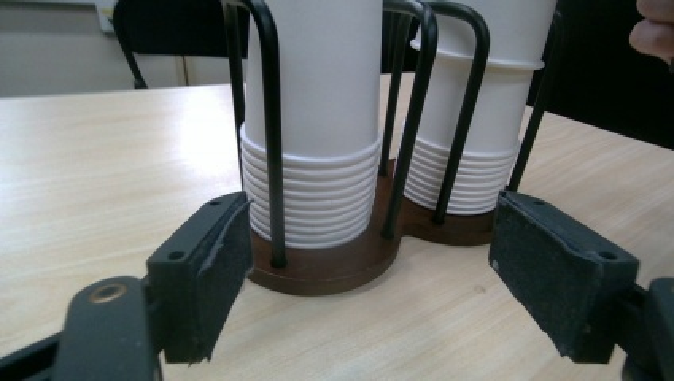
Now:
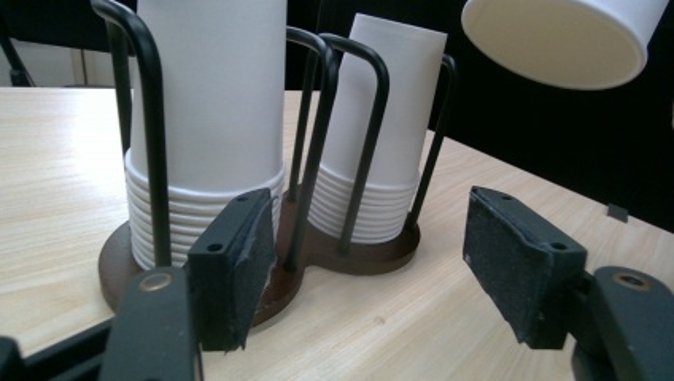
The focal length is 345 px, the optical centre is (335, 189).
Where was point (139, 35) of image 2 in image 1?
[259, 11]
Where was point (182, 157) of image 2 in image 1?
[292, 126]
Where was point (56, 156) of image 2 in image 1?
[177, 143]
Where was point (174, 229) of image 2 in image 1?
[287, 194]
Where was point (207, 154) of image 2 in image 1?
[314, 122]
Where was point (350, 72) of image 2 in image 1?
[445, 37]
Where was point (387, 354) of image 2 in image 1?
[490, 322]
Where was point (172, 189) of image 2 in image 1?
[286, 157]
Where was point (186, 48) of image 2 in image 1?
[296, 22]
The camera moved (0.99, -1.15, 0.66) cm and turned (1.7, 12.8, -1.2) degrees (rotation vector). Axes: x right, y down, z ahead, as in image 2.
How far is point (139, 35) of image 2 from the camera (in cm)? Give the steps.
Match in image 1: (259, 11)
Lens distortion: small
Without the rotation = (259, 11) rotated by (-1.7, -12.8, 1.2) degrees = (178, 8)
Disparity in x = 178 − 139 = 39 px
Pixels from centre = 178 − 335 = -157 px
Depth = (focal length × move right − pixels from centre × move ahead) / disparity = (345 × 0.99 − (-157) × 0.66) / 39 = (341.55 − (-103.62)) / 39 = 445.17 / 39 = 11.4 cm
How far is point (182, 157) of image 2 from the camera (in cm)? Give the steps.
Match in image 1: (292, 126)
Lens distortion: small
Without the rotation = (292, 126) rotated by (-1.7, -12.8, 1.2) degrees = (212, 132)
Disparity in x = 212 − 182 = 30 px
Pixels from centre = 212 − 335 = -123 px
Depth = (focal length × move right − pixels from centre × move ahead) / disparity = (345 × 0.99 − (-123) × 0.66) / 30 = (341.55 − (-81.18)) / 30 = 422.73 / 30 = 14.1 cm
